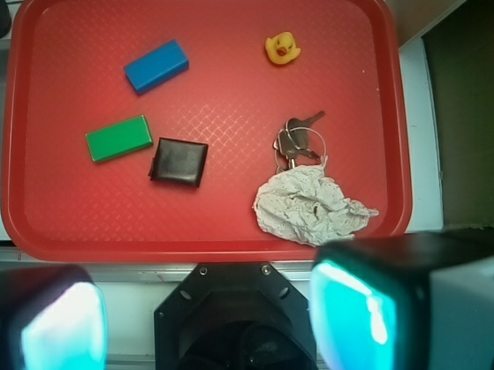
[request] The blue block at (156,64) length?
a: 61 millimeters b: 23 millimeters c: 100 millimeters d: 37 millimeters
[reply] a
[request] How wide do my fingers need to spread to hold the glossy black box at (180,162)?
a: 11 millimeters b: 47 millimeters c: 97 millimeters d: 23 millimeters
[reply] b
[request] What's the grasp width for the blue block at (156,64)?
a: 32 millimeters b: 17 millimeters
[reply] a
[request] I'm wondering whether the yellow rubber duck at (283,49) is less wide than 15 millimeters.
a: No b: Yes
[reply] a
[request] How far off is the blue block at (156,64) from the red tray at (65,221)?
a: 318 millimeters b: 180 millimeters c: 563 millimeters d: 996 millimeters
[reply] b
